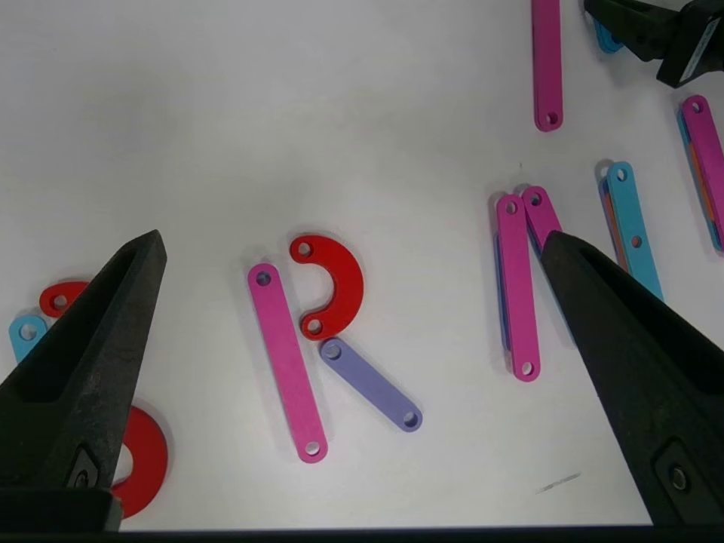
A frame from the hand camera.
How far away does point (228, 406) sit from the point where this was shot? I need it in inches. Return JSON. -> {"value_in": 12.0}
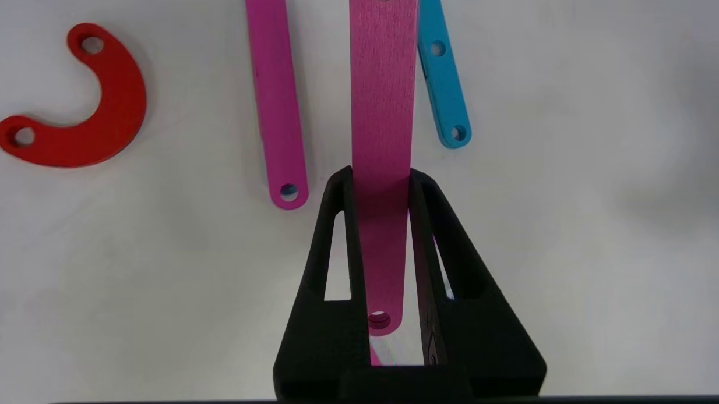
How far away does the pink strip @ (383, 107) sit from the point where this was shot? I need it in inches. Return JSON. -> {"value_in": 4.2}
